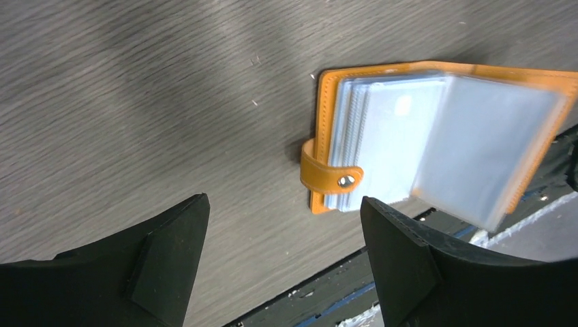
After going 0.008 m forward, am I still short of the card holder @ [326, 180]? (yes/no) yes
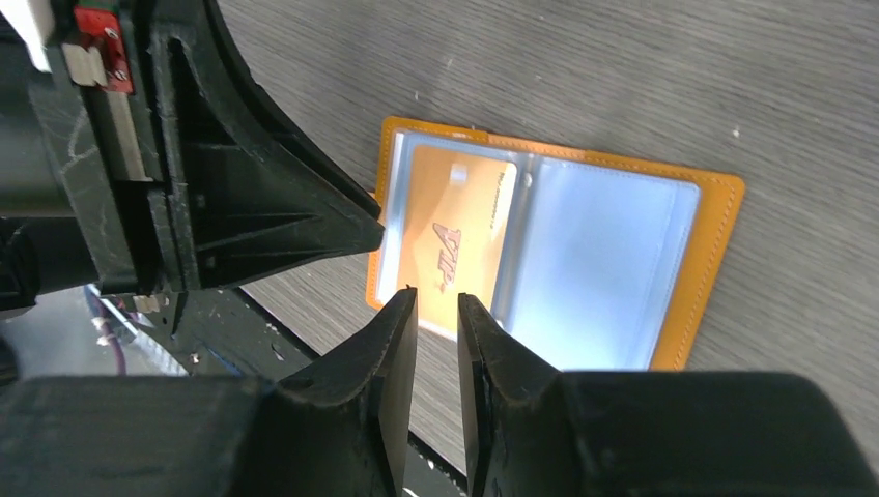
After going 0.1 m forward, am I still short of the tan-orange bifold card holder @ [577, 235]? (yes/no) no
